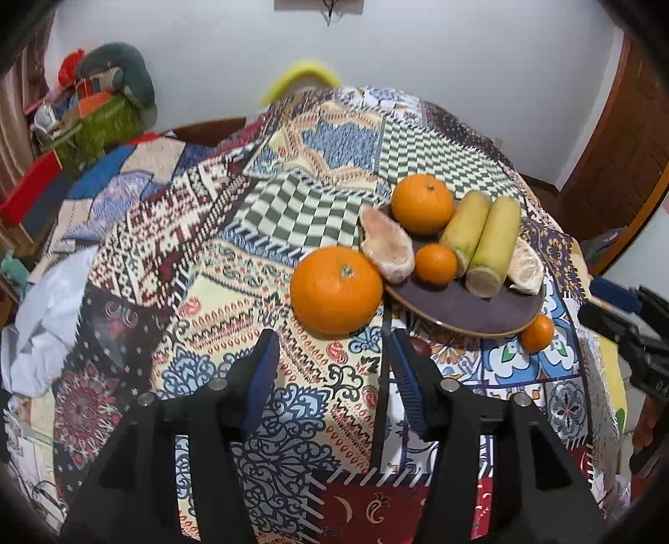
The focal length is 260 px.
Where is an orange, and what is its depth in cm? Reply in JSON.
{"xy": [335, 286], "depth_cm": 15.9}
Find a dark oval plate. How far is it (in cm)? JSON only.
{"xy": [454, 309], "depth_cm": 19.2}
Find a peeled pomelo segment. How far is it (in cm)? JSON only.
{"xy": [386, 244], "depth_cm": 19.8}
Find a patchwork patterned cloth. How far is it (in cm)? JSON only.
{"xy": [191, 273], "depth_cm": 17.7}
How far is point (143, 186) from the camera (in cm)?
54.1
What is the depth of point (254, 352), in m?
0.10
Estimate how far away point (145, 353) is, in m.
0.16
